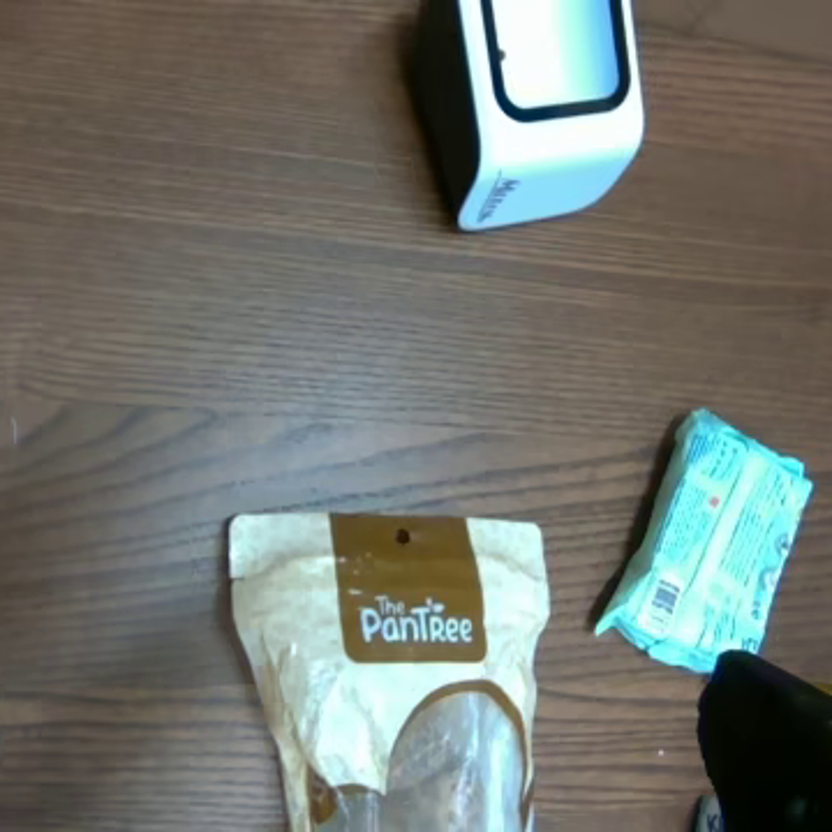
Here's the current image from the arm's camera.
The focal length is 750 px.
Looking down the gripper's axis, the fingertips are behind the tan snack pouch at (391, 604) by 18 centimetres.
In the photo, the tan snack pouch at (391, 604) is found to the right of the gripper.
Relative to where the gripper currently aims, the white barcode scanner at (525, 82) lies 8 centimetres to the right and 6 centimetres up.
With respect to the fingers, the teal packet at (694, 597) is located on the right.
The remaining forward travel before the fingers are even with the white barcode scanner at (525, 82) is 29 centimetres.
